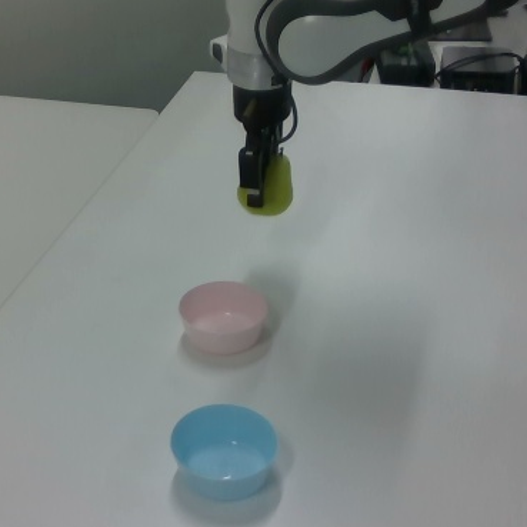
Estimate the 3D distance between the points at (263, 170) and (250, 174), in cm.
3.2
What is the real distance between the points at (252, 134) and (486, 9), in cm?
33.5
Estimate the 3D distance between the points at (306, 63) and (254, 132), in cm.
19.3
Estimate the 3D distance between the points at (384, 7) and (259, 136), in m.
0.269
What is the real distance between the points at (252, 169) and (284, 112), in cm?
8.2
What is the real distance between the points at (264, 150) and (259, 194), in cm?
6.3
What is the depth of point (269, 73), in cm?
104.6
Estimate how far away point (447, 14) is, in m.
0.859
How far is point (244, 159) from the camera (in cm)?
110.5
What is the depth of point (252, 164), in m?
1.106
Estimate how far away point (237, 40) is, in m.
1.036
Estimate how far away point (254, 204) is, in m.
1.172
